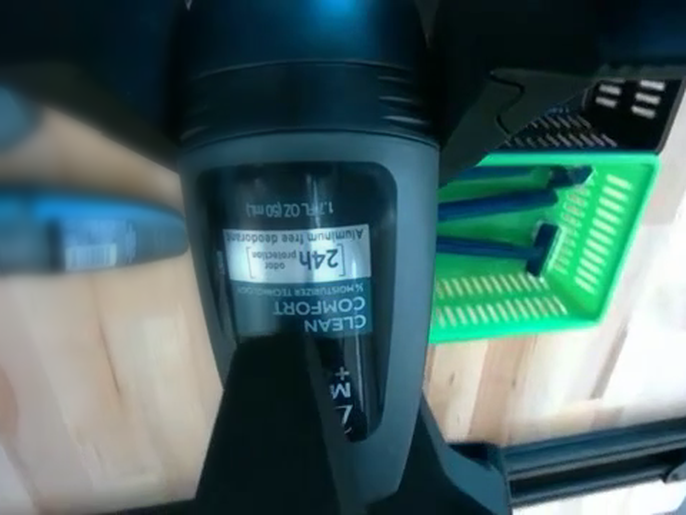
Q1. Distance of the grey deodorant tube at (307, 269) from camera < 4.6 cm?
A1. No.

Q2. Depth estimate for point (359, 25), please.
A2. 7.1 cm.

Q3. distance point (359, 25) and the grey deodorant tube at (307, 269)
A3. 3.9 cm.

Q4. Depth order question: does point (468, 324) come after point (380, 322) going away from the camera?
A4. Yes.

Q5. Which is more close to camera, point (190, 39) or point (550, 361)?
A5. Point (190, 39).

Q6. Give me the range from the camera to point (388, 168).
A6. 7.4 cm.

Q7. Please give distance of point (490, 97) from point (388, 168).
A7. 1.9 cm.

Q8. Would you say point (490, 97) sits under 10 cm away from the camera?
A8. Yes.

